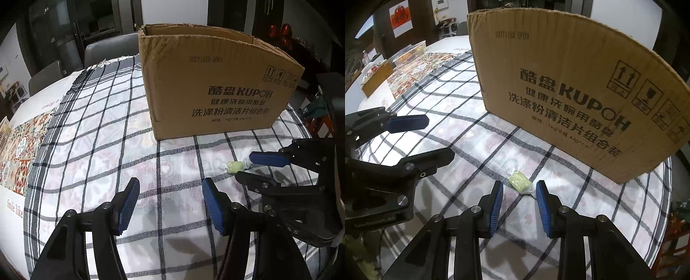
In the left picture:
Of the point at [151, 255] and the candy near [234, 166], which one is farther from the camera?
candy near [234, 166]
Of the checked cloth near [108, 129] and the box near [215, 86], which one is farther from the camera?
checked cloth
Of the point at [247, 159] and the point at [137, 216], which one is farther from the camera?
point at [247, 159]
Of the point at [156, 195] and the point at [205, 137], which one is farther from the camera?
point at [205, 137]
